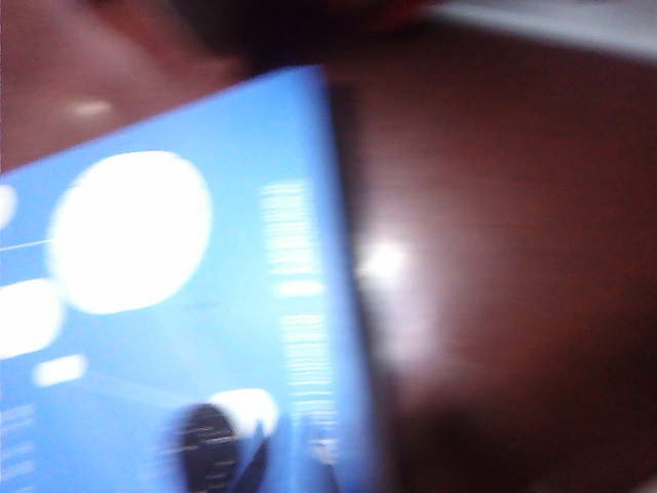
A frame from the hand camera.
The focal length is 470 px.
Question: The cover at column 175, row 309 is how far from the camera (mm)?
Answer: It's roughly 165 mm from the lens.

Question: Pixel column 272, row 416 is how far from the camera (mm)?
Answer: It's roughly 146 mm from the lens.

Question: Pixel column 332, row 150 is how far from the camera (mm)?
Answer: It's roughly 166 mm from the lens.

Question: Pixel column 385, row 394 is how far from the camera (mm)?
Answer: It's roughly 148 mm from the lens.

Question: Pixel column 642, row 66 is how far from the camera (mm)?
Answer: It's roughly 135 mm from the lens.

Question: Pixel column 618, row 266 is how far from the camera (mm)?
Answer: It's roughly 131 mm from the lens.

